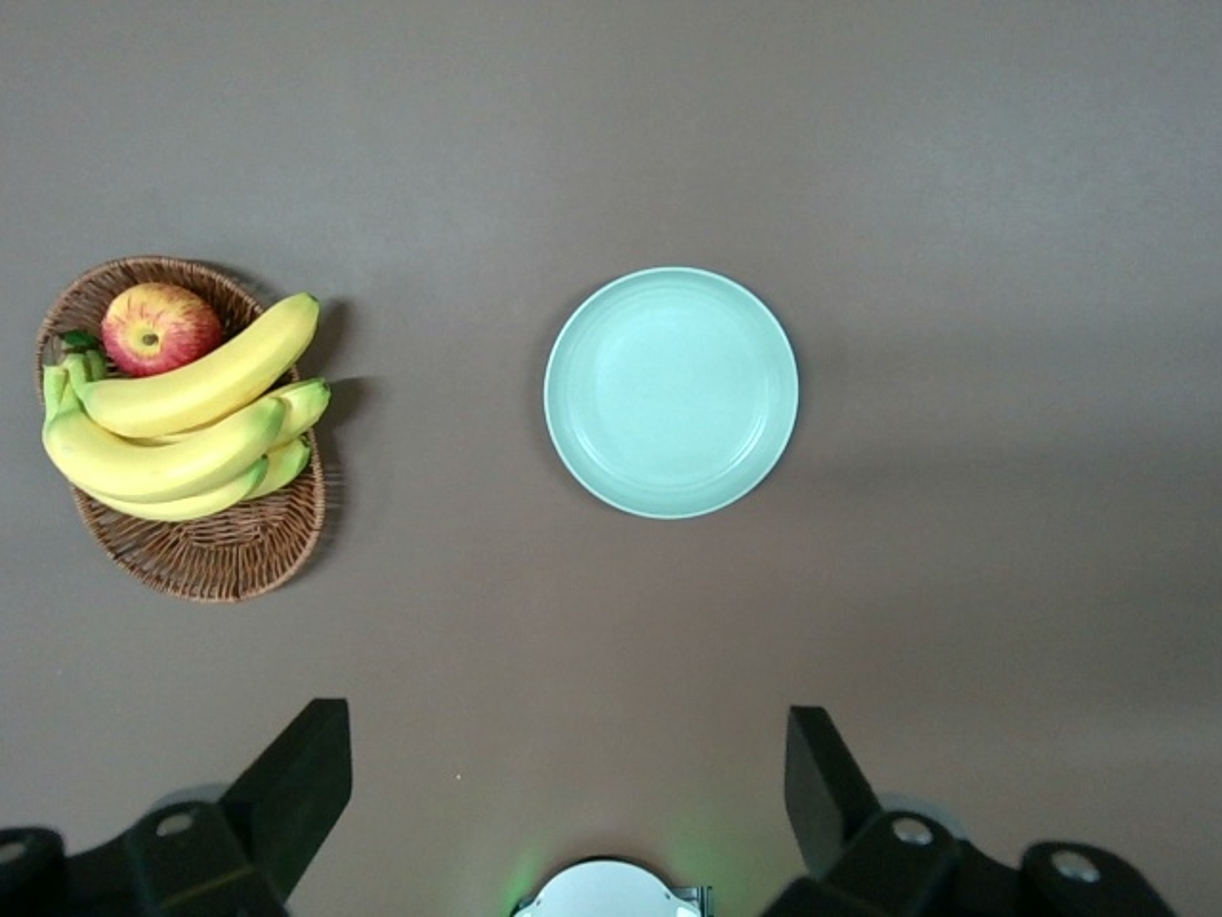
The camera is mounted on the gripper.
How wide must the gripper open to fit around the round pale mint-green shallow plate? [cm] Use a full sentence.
The true width of the round pale mint-green shallow plate is 19.9 centimetres.
